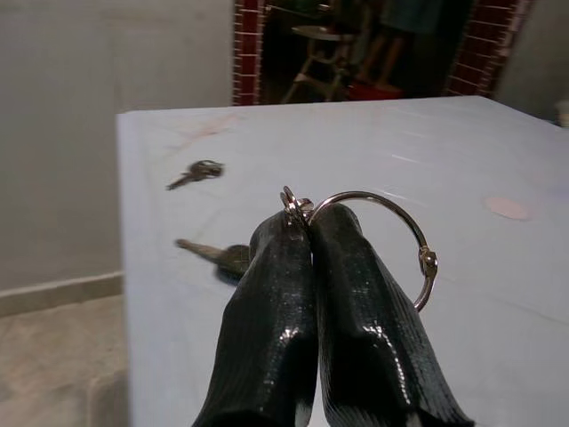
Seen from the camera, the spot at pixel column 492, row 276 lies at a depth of 11.3 in.
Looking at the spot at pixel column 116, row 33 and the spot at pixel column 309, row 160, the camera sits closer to the spot at pixel column 309, row 160.
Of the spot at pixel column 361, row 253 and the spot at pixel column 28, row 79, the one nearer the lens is the spot at pixel column 361, row 253.
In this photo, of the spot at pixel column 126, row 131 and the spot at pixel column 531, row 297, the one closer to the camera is the spot at pixel column 531, row 297.
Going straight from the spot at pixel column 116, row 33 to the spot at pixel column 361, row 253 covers 38.0 in.
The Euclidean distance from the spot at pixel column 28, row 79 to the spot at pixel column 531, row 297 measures 40.5 in.
